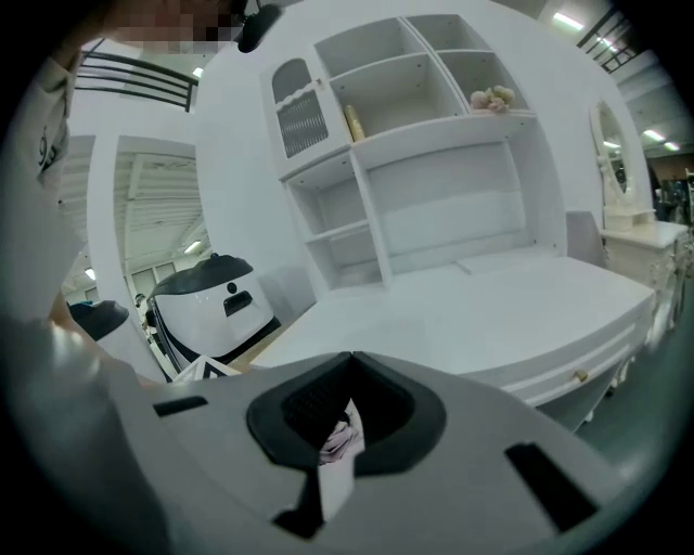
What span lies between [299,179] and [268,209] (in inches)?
18.10

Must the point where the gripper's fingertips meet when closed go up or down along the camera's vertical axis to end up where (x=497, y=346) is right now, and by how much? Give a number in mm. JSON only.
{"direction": "down", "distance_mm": 60}

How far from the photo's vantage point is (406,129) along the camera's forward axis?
38.6cm

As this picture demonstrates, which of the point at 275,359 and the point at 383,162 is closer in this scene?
the point at 275,359

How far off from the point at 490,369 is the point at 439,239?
603mm

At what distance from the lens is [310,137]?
462 mm

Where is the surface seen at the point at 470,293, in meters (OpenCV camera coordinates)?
(0.313, 0.049, 0.374)

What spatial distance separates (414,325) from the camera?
1.069 ft

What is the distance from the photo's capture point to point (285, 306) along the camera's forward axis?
105.9cm

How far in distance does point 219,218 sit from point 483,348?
162.5 cm

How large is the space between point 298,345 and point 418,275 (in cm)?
50.5

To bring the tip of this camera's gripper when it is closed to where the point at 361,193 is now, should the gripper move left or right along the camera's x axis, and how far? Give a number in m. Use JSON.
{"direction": "right", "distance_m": 0.041}

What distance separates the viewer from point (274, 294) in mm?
1061

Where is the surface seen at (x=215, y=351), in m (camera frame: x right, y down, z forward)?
(-0.555, 0.316, 0.520)

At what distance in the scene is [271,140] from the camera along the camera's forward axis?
0.498m

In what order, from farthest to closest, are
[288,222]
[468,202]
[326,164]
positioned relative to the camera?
[288,222]
[468,202]
[326,164]

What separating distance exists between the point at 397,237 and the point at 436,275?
250 millimetres

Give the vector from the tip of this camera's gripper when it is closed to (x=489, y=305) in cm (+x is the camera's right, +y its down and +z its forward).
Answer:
(31.4, 1.4, 19.0)

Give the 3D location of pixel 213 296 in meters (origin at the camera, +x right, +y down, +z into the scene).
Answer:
(-0.583, 0.092, 0.570)

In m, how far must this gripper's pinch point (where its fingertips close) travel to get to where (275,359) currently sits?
0.312

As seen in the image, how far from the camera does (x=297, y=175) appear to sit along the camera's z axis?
20.75 inches

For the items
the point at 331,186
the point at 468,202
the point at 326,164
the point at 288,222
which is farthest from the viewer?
the point at 288,222

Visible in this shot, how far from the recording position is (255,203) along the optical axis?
913 mm

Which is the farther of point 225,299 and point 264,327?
point 264,327

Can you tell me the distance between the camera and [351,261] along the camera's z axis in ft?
2.660

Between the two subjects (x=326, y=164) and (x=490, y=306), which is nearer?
(x=490, y=306)

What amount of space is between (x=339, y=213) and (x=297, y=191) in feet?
0.761
